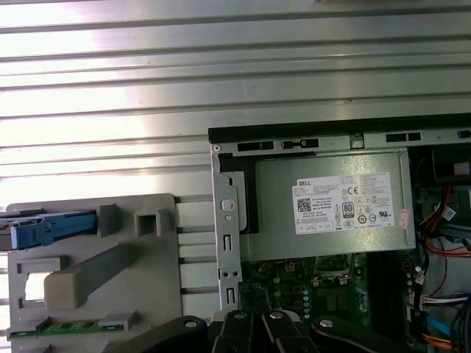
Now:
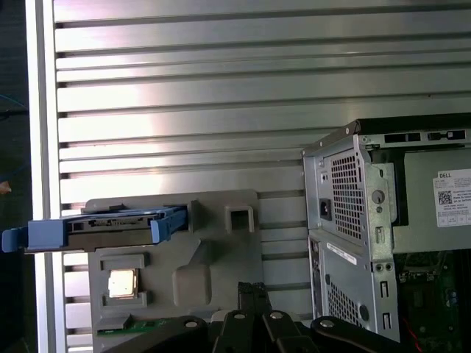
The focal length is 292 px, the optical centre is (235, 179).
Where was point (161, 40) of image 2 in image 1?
[83, 47]
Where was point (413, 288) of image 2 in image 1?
[327, 292]
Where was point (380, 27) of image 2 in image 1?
[300, 33]
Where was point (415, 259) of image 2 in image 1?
[329, 263]
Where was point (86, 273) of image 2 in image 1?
[7, 276]
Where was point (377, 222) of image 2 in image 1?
[225, 230]
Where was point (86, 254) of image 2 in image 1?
[7, 257]
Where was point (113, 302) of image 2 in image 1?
[29, 305]
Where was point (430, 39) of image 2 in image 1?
[350, 44]
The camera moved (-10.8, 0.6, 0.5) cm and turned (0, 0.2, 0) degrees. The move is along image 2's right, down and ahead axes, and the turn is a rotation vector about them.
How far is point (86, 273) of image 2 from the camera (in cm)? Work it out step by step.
Match in image 1: (7, 276)
Lens distortion: small
Without the rotation = (7, 276) rotated by (0, -0.2, 0) degrees = (5, 276)
Shift in x = 5 - 86 = -81 px
Pixels from centre = 5 - 235 = -230 px
Depth = (focal length * move right - pixels from centre * move ahead) / shift = (292 * (-10.8) - (-230) * 0.5) / (-81) = (-3153.6 - (-115)) / (-81) = -3038.6 / (-81) = 37.5 cm
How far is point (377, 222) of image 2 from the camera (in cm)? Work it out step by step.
Match in image 1: (225, 230)
Lens distortion: small
Without the rotation = (225, 230) rotated by (0, -0.2, 0) degrees = (224, 230)
Shift in x = 224 - 377 = -153 px
Pixels from centre = 224 - 235 = -11 px
Depth = (focal length * move right - pixels from centre * move ahead) / shift = (292 * (-10.8) - (-11) * 0.5) / (-153) = (-3153.6 - (-5.5)) / (-153) = -3148.1 / (-153) = 20.6 cm
